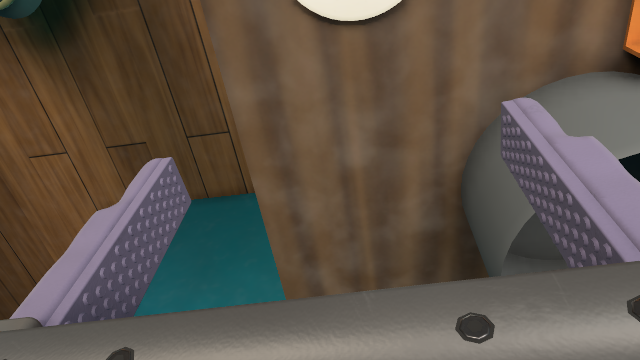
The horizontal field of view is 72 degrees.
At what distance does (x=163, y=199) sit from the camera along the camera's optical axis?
0.475ft

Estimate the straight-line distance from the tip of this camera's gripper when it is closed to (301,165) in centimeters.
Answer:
23.9

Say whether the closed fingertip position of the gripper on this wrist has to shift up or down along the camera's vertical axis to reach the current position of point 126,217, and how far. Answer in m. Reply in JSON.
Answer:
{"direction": "down", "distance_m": 0.019}

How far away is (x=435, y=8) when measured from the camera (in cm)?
31.5

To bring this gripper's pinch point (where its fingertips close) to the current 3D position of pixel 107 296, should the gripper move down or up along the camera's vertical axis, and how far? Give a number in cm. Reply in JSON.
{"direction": "down", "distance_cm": 3.7}

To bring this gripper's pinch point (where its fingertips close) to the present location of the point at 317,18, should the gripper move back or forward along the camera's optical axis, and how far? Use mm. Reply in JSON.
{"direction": "forward", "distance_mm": 171}

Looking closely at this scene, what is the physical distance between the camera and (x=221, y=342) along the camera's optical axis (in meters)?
0.063

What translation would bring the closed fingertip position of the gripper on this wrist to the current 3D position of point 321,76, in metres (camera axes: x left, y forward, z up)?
(0.003, 0.194, 0.073)

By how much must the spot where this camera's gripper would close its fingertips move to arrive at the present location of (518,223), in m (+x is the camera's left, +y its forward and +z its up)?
(-0.122, 0.129, -0.036)

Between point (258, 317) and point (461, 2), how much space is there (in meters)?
0.306

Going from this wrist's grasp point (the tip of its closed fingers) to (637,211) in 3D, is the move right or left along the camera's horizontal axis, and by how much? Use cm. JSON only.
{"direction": "right", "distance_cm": 5.7}

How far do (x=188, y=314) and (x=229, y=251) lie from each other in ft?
3.746

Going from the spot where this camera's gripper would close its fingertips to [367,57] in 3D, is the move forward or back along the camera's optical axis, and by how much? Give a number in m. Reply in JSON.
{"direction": "forward", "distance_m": 0.184}

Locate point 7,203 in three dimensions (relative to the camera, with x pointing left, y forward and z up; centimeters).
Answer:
(104.6, 148.1, -7.9)

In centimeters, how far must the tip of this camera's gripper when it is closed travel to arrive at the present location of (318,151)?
23.0

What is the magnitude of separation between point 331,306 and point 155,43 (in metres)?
1.244

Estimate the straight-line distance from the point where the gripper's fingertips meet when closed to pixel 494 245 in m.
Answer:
0.198

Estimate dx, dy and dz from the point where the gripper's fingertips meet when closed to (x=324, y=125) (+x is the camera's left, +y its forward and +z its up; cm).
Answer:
(0.1, 21.6, 3.7)

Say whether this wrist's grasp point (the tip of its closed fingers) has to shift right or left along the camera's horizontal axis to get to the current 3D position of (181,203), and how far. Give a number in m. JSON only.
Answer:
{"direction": "left", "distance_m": 0.054}

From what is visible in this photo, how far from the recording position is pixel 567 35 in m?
0.321
